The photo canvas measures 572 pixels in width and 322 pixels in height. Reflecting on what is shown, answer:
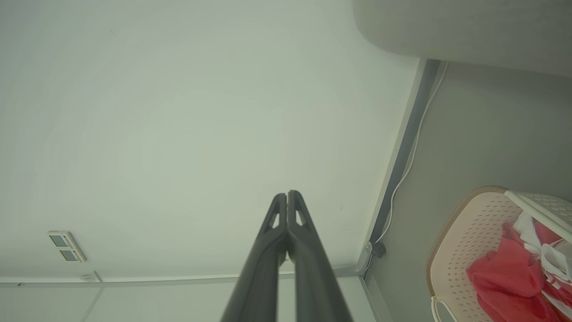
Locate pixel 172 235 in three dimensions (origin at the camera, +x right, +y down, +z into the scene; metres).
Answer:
(-0.428, 0.216, 0.841)

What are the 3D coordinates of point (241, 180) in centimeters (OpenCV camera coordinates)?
(-15.2, 0.7, 76.1)

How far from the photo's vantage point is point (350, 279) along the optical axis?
1.06 meters

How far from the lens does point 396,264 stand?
844 mm

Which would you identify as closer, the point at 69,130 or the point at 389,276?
the point at 69,130

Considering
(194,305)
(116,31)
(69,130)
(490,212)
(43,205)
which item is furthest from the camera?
(194,305)

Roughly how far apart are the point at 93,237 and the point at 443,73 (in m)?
1.30

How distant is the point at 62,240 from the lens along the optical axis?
0.84 m

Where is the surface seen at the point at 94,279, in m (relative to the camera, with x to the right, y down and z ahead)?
(-0.818, 0.436, 0.925)

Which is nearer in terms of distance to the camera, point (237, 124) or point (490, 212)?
point (490, 212)

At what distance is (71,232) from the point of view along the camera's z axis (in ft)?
2.62

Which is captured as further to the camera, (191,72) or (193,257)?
(193,257)

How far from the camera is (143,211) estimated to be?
2.564ft

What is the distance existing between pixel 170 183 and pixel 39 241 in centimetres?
60.4

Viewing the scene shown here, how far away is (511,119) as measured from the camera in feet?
1.44

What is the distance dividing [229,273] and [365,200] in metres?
0.66

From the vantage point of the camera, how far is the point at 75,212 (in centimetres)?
76.2

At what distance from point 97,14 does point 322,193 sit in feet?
2.62

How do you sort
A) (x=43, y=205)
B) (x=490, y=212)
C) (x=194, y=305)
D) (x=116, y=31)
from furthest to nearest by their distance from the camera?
(x=194, y=305) → (x=43, y=205) → (x=116, y=31) → (x=490, y=212)

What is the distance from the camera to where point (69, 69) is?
0.54 metres

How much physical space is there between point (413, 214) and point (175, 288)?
1018 mm

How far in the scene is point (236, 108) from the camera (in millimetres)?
646

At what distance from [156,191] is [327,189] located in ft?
1.96
